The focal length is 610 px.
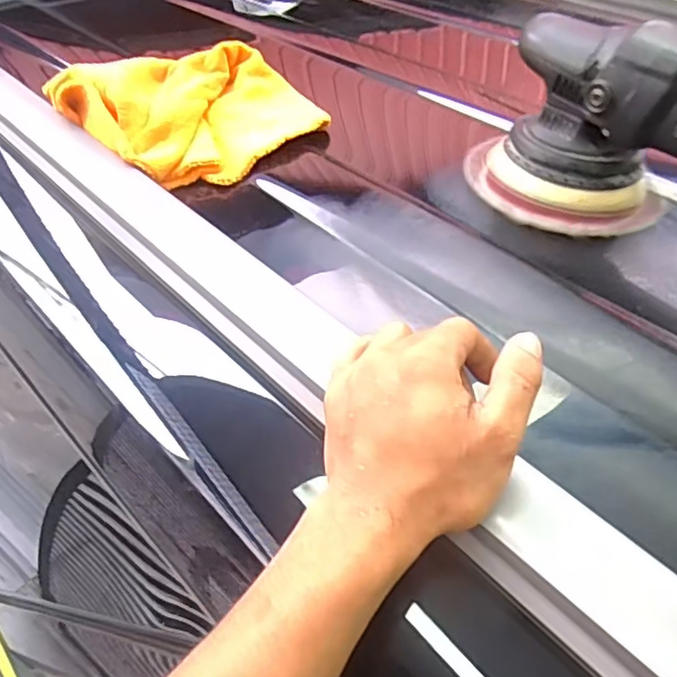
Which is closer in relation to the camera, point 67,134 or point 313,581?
point 313,581

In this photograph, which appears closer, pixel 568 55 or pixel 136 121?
pixel 568 55

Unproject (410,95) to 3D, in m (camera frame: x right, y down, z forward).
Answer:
(0.082, -0.280, 0.699)

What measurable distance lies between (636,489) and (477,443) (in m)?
0.12

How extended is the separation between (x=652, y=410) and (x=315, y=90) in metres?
0.46

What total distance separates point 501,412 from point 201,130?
1.407 ft

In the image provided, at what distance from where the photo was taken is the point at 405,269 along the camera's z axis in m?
0.46

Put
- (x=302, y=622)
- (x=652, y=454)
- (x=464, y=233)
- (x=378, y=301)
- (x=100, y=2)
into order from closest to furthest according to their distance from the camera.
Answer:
(x=302, y=622)
(x=652, y=454)
(x=378, y=301)
(x=464, y=233)
(x=100, y=2)

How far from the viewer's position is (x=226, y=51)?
644 mm

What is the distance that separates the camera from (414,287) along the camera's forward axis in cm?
44.5

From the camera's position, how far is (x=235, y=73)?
0.64 metres

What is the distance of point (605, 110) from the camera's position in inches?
17.25

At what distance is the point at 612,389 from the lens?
378 millimetres

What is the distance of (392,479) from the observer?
28.1 centimetres

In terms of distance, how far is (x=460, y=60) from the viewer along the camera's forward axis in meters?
0.71

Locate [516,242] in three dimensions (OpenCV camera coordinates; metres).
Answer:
(0.140, -0.076, 0.480)

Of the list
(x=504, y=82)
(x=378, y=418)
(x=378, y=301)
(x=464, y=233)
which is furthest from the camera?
(x=504, y=82)

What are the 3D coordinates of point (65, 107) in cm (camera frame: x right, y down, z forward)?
(-26.4, -22.3, 58.7)

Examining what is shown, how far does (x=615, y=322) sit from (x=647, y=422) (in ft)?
0.27

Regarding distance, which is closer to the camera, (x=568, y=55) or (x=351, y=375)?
(x=351, y=375)

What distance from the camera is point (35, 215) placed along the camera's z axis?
733mm

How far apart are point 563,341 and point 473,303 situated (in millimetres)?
66

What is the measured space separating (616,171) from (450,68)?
11.72 inches
